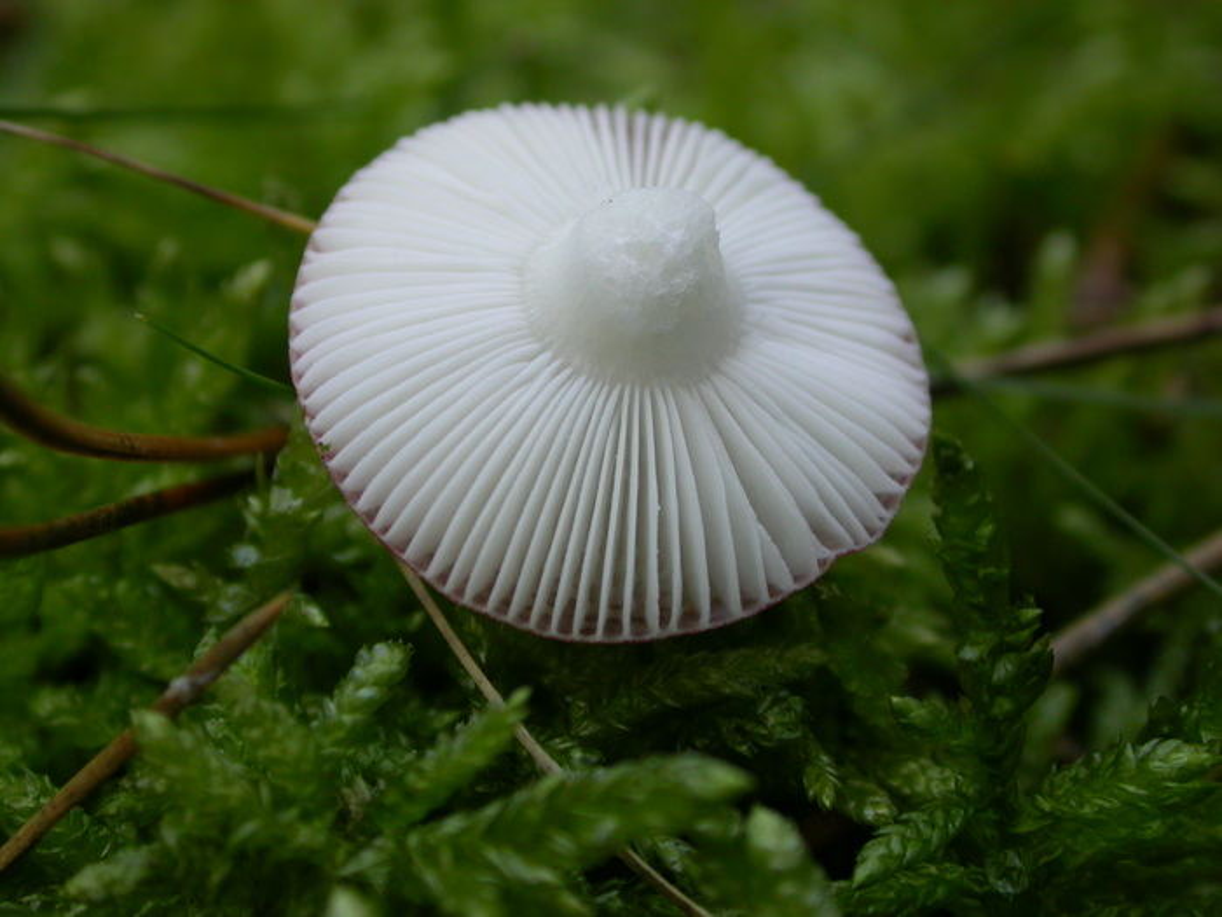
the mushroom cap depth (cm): 9.7
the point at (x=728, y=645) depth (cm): 10.8
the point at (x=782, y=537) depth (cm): 9.6
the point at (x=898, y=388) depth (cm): 10.1
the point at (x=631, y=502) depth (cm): 9.4
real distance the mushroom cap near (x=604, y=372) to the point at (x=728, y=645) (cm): 2.3
